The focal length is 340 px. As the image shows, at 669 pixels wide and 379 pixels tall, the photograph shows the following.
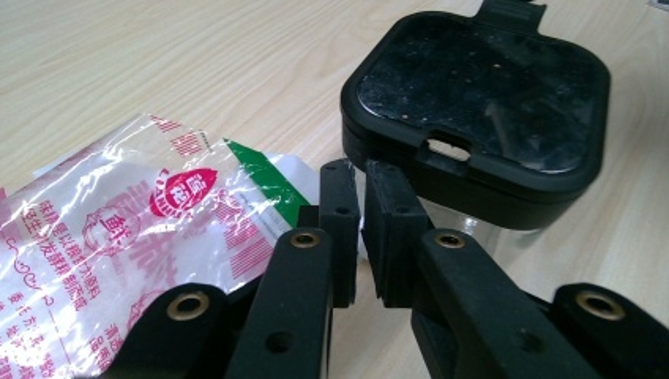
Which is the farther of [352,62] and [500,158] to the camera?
[352,62]

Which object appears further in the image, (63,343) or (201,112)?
(201,112)

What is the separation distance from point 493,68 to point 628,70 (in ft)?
0.737

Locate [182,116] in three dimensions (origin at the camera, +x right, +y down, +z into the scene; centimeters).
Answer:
(-10.3, -5.0, 23.1)

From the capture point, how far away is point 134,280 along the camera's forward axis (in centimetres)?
12.9

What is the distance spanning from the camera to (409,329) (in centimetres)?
14.8

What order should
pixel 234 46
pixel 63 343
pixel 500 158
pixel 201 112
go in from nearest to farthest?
pixel 500 158 < pixel 63 343 < pixel 201 112 < pixel 234 46

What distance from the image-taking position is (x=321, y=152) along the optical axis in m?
0.210

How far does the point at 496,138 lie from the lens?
0.097 meters

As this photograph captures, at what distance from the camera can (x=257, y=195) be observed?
0.145 m

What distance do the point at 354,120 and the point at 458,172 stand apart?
3.4 centimetres

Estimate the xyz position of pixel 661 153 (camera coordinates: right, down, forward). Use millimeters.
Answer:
(199, -22, 207)

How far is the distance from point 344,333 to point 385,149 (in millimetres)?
90

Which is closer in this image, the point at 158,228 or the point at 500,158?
the point at 500,158

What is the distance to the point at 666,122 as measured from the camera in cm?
22.3

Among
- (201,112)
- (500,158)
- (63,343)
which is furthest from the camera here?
(201,112)

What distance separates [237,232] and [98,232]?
0.176 feet

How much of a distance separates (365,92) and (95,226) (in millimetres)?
115

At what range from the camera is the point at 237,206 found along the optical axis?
0.468 feet

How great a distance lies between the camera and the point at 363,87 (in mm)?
111

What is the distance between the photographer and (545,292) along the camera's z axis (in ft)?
0.515

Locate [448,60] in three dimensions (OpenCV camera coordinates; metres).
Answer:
(0.039, -0.044, 0.118)

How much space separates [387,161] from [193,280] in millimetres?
84
